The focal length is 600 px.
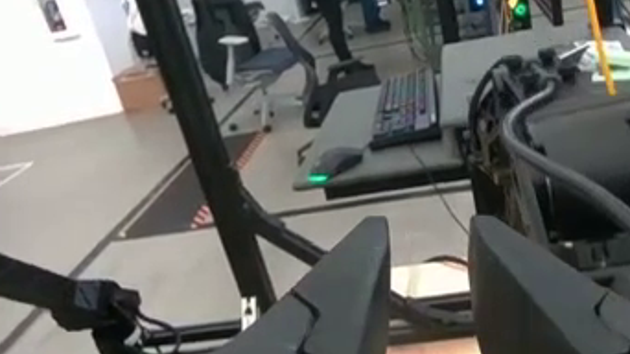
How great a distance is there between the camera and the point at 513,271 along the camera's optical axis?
0.277 feet

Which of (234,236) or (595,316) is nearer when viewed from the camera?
(595,316)

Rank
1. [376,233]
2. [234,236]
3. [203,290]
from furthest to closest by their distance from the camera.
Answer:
[203,290] > [234,236] > [376,233]

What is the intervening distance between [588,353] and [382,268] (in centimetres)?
3.1

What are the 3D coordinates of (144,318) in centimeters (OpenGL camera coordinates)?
(-26.1, -21.7, -97.2)

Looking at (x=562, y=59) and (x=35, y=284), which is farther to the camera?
(x=562, y=59)

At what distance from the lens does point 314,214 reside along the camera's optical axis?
3140mm

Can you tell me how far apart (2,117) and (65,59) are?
0.798 meters

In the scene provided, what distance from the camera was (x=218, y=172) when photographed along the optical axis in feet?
2.453

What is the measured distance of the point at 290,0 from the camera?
544.2cm

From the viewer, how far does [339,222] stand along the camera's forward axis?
3009 mm

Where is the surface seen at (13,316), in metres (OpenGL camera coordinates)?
(-1.400, -0.645, -2.986)

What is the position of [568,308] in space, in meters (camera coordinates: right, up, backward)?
(0.031, -0.016, -0.070)

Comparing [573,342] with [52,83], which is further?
[52,83]

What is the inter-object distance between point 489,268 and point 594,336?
0.033 meters

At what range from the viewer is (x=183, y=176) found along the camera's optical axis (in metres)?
4.140

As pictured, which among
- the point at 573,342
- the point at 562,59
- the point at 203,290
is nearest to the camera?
the point at 573,342

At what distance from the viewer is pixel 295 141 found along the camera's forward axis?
164.89 inches

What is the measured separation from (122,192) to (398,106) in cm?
308.7

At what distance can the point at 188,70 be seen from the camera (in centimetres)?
70.3

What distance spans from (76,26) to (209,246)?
313.1 centimetres

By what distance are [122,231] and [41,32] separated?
2.691 meters

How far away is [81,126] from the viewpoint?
18.815 feet
